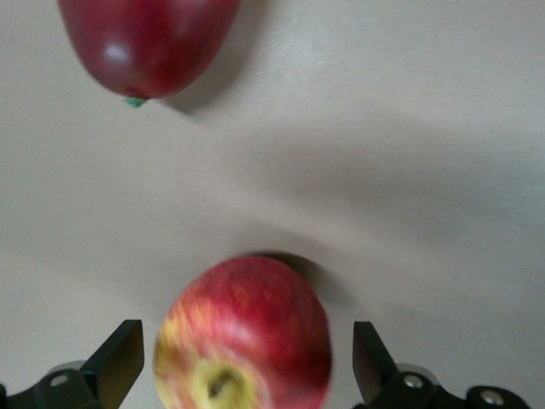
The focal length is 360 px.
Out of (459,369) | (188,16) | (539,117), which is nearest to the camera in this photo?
(188,16)

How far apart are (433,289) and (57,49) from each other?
0.22 metres

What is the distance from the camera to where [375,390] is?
11.7 cm

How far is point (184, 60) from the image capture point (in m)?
0.12

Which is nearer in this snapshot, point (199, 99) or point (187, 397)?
point (187, 397)

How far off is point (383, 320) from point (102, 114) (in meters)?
0.18

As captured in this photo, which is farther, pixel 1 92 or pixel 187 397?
pixel 1 92

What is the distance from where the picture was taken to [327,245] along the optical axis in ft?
0.57

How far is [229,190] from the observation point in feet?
0.58

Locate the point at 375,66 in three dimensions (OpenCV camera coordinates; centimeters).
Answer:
(4.3, -5.8, 14.9)

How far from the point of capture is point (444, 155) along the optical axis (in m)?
0.15

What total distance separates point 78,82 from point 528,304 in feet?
0.79

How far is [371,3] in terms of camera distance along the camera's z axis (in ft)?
0.47

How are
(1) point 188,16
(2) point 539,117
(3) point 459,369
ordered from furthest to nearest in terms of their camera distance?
1. (3) point 459,369
2. (2) point 539,117
3. (1) point 188,16

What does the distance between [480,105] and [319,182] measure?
0.239 ft

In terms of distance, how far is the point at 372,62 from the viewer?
0.15 m

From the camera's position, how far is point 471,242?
0.517ft

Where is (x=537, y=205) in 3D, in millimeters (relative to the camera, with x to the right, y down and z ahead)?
(110, 0, 147)

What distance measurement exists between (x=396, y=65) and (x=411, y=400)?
12.3 centimetres

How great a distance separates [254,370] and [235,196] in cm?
8.3

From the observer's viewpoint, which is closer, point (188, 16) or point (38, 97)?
point (188, 16)

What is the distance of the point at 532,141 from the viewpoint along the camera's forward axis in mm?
143

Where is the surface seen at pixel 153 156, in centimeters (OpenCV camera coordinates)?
(-6.0, -2.4, 18.1)
